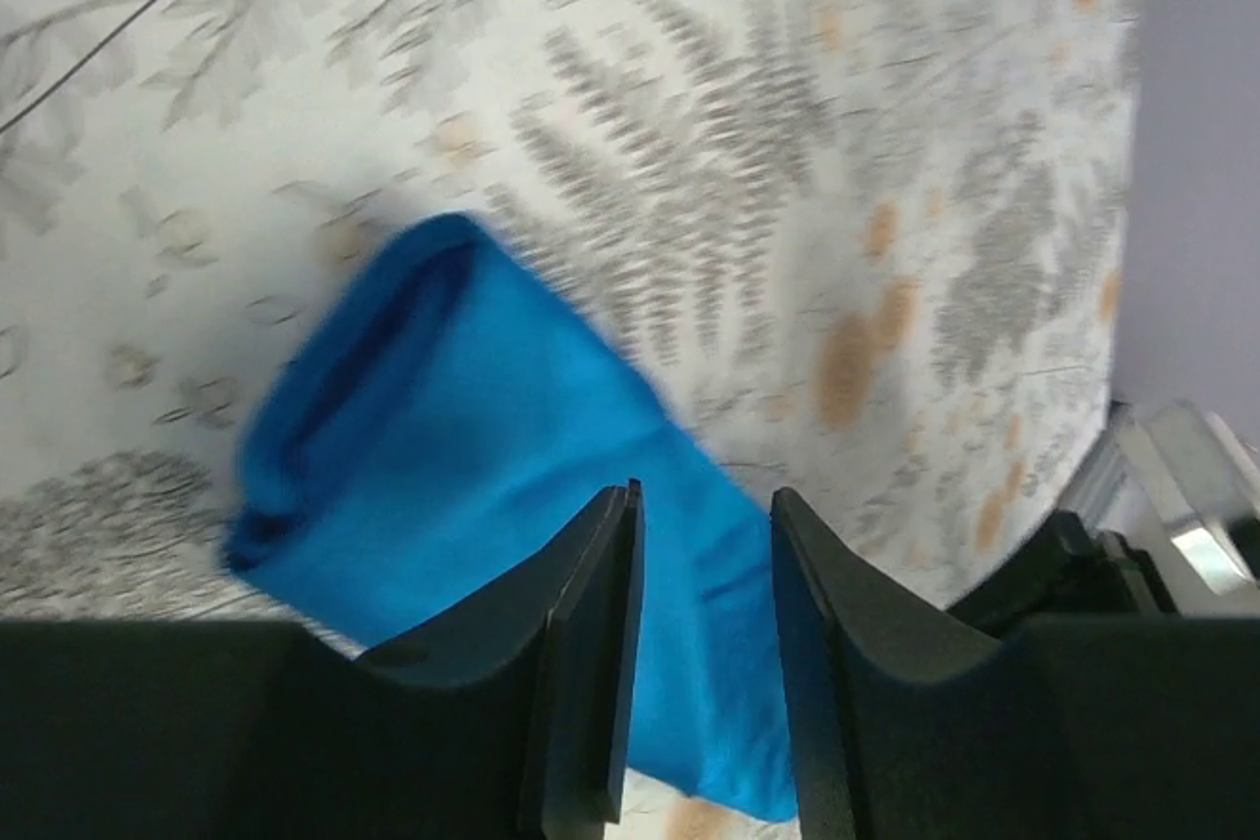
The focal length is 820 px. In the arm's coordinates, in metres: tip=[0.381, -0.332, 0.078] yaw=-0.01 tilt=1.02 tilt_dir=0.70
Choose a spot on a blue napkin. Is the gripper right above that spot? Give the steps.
Blue napkin: pixel (455, 417)
Where the gripper would land: (516, 435)
Offset right in the image ~ -0.013 m
Offset up in the image ~ 0.007 m
Image right, in the arm's axes = (cos(yaw), sin(yaw)) = (cos(-0.01), sin(-0.01)) = (1.000, -0.010)
Image up, in the arm's axes = (-sin(yaw), cos(yaw)) = (0.010, 1.000)
Move = offset right * image right + offset up * image up = -0.013 * (1.000, -0.010) + 0.007 * (0.010, 1.000) = (-0.013, 0.007) m
Goal = tip + move = (0.381, -0.332) + (-0.013, 0.007) = (0.368, -0.325) m
Length of the move = sqrt((-0.013)**2 + 0.007**2) = 0.015 m
Lined up (within 0.02 m)? 0.015 < 0.02, so yes
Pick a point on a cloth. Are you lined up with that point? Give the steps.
Cloth: pixel (208, 99)
Where the gripper would land: (516, 435)
Offset right in the image ~ -0.049 m
Offset up in the image ~ 0.069 m
Image right, in the arm's axes = (cos(yaw), sin(yaw)) = (cos(-0.01), sin(-0.01)) = (1.000, -0.010)
Image up, in the arm's axes = (-sin(yaw), cos(yaw)) = (0.010, 1.000)
Move = offset right * image right + offset up * image up = -0.049 * (1.000, -0.010) + 0.069 * (0.010, 1.000) = (-0.048, 0.069) m
Goal = tip + move = (0.381, -0.332) + (-0.048, 0.069) = (0.333, -0.263) m
Length of the move = sqrt((-0.048)**2 + 0.069**2) = 0.084 m
Lined up (within 0.02 m)? 0.084 >= 0.02, so no
